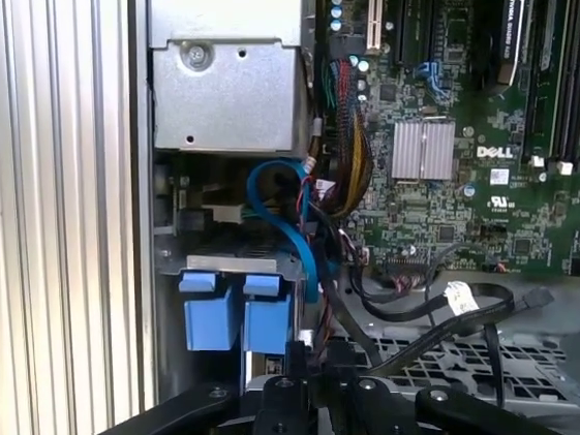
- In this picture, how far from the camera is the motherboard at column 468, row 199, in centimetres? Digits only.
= 31.3
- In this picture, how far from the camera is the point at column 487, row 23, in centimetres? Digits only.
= 26.0
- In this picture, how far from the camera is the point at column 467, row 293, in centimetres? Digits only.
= 21.9
